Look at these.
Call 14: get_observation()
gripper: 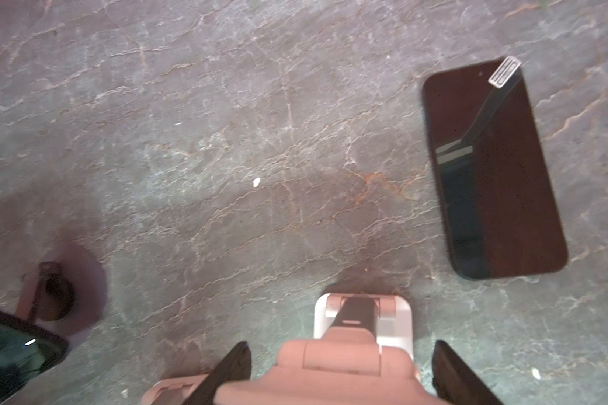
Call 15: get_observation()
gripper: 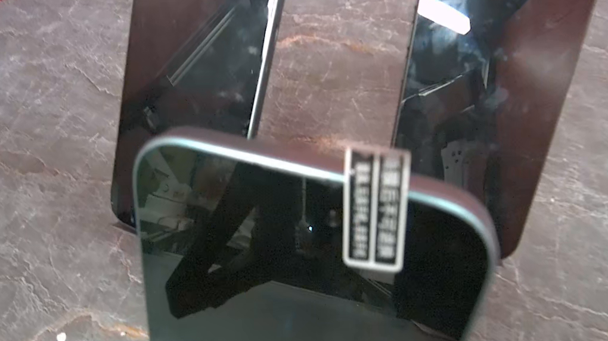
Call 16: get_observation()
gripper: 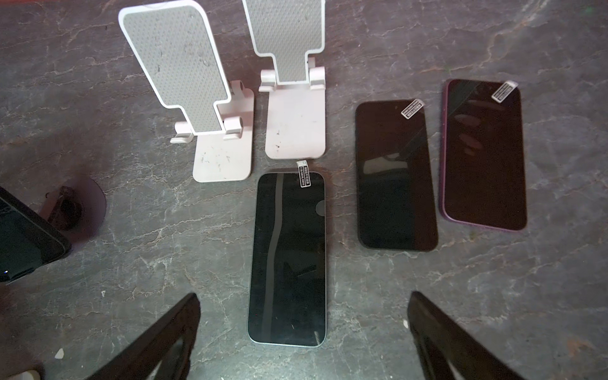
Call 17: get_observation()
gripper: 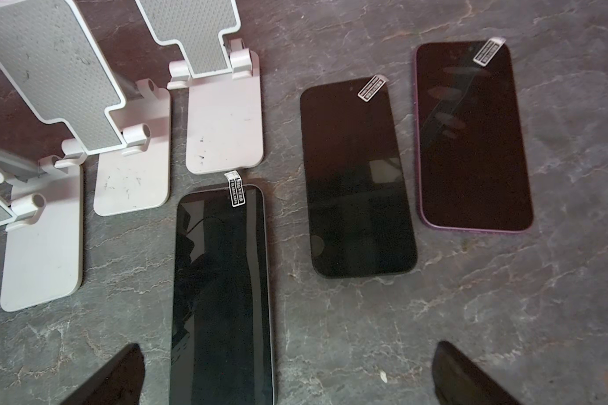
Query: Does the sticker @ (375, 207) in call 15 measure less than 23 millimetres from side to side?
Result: Yep.
